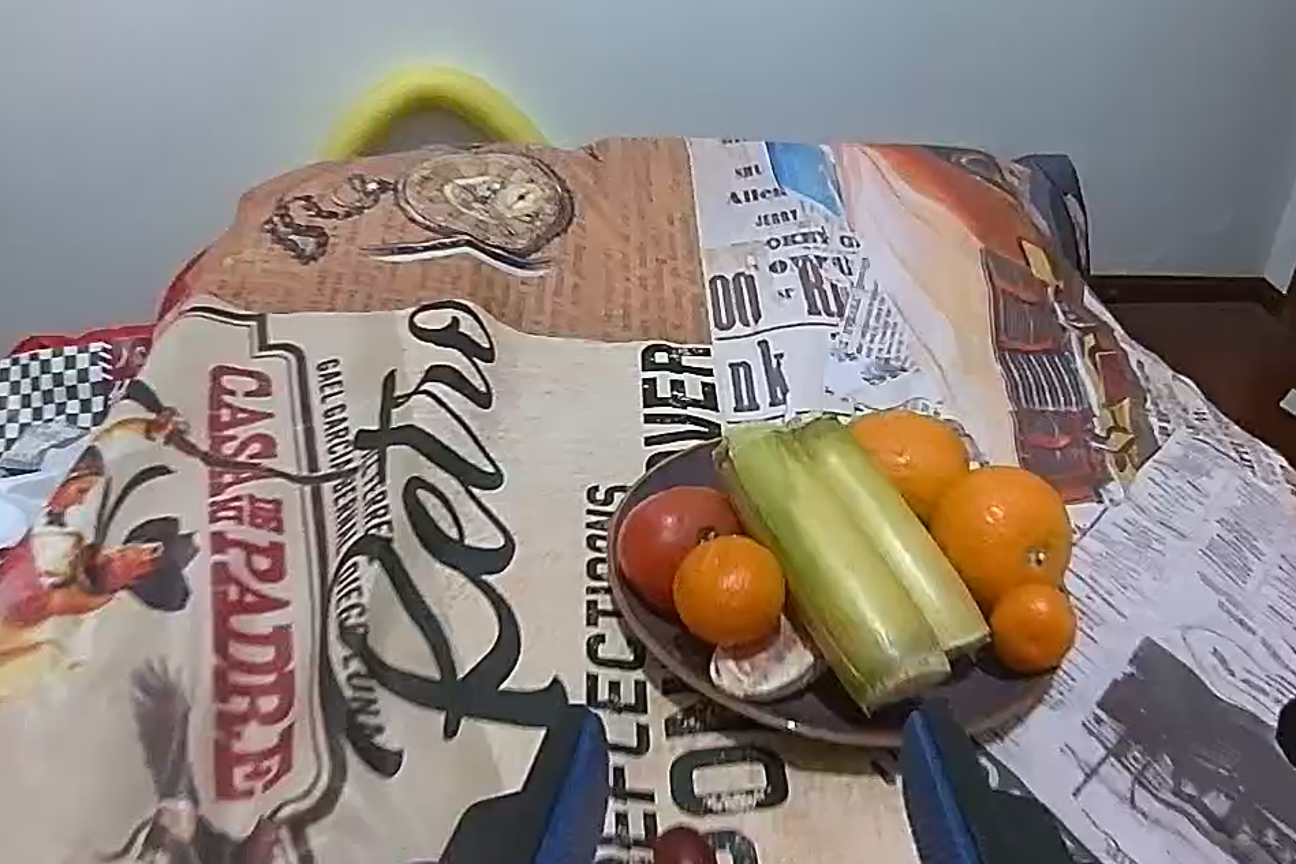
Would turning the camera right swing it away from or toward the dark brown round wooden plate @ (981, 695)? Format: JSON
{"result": "toward"}

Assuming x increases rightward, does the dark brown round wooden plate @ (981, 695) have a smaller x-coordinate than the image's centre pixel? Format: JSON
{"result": "no"}

